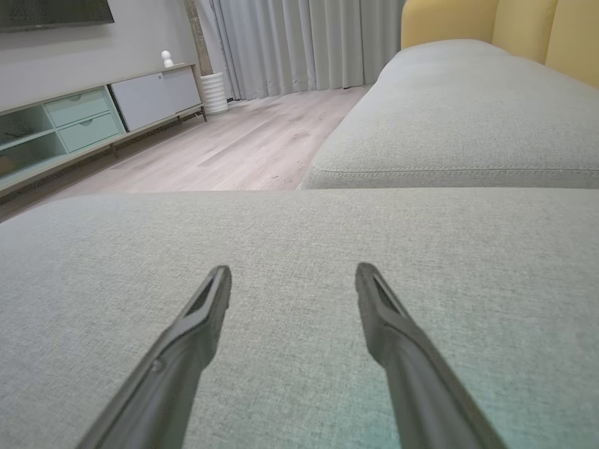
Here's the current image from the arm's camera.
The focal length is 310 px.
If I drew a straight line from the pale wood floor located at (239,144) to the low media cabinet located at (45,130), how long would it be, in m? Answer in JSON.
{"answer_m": 1.11}
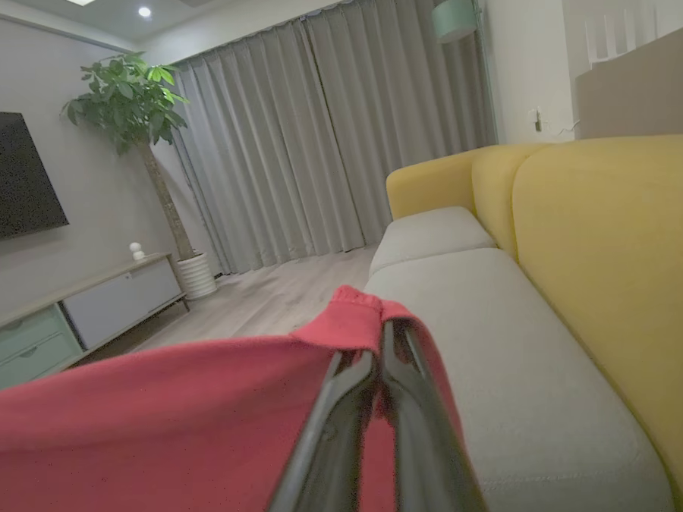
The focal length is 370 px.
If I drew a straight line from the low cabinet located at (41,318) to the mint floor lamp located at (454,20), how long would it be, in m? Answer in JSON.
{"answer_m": 3.07}
